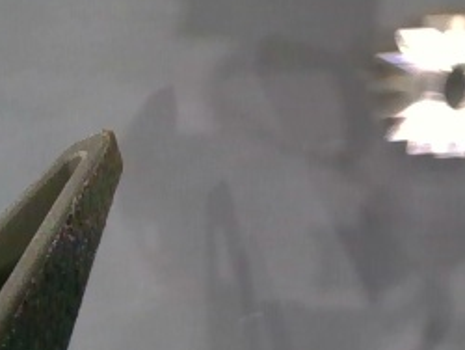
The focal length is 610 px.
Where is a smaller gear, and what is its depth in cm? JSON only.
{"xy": [451, 82], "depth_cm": 19.8}
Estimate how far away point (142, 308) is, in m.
0.22
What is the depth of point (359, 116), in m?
0.20
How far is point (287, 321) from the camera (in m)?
0.23
